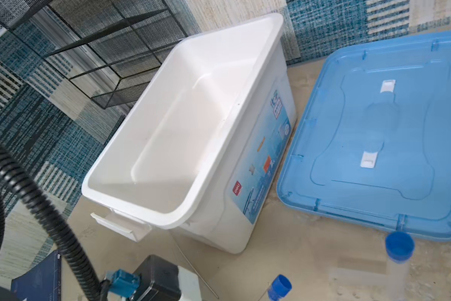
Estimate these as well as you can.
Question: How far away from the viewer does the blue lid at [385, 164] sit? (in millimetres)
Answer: 359

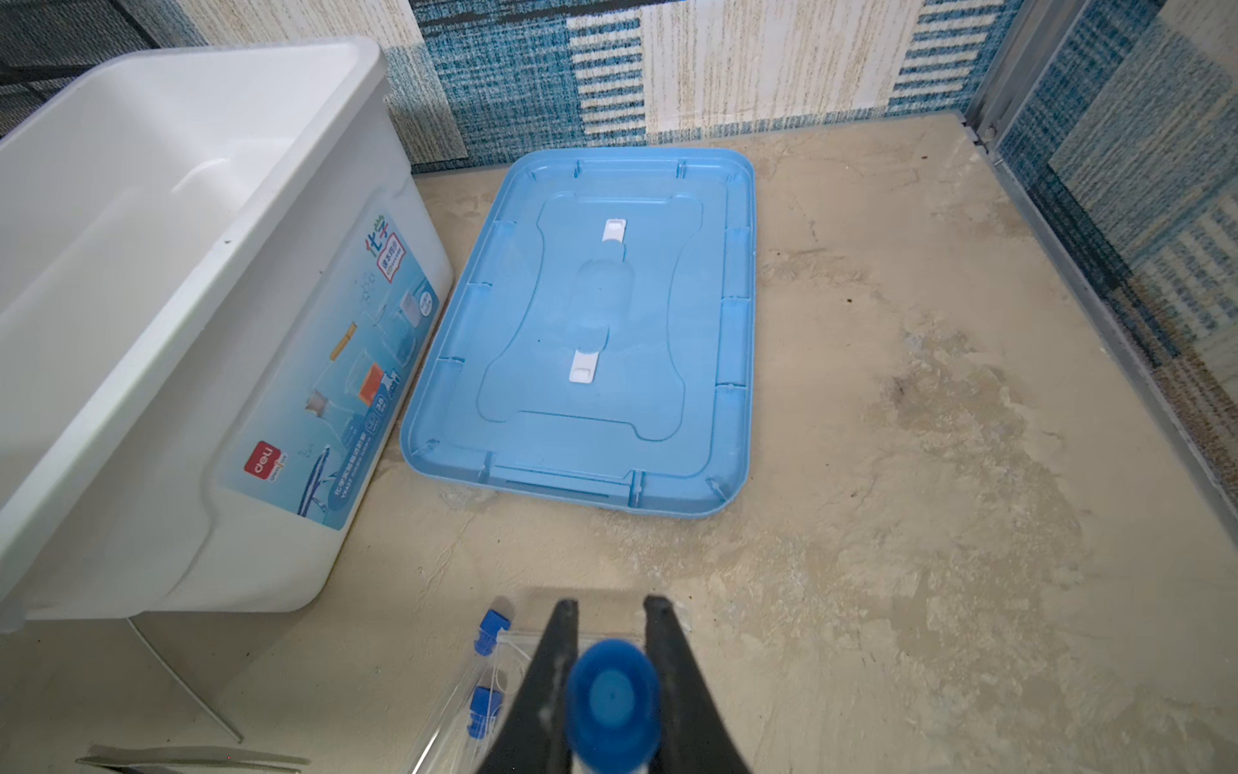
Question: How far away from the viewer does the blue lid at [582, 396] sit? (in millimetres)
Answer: 323

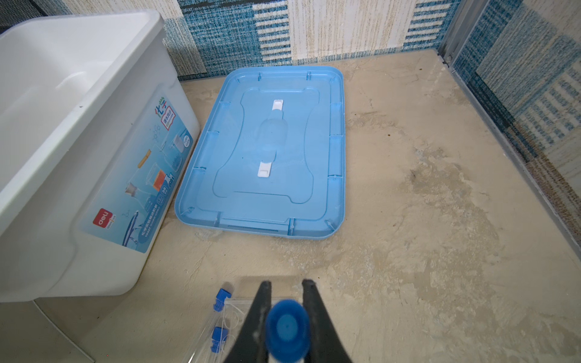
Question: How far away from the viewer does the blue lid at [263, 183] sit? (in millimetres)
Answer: 315

